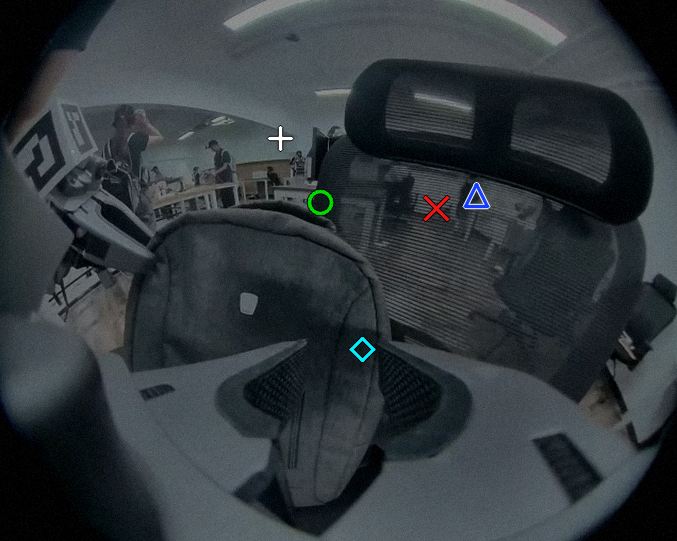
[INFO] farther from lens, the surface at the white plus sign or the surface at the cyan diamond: The surface at the white plus sign
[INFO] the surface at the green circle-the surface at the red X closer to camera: The surface at the red X
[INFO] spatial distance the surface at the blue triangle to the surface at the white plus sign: 609.7 cm
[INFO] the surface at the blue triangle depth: 13.8 cm
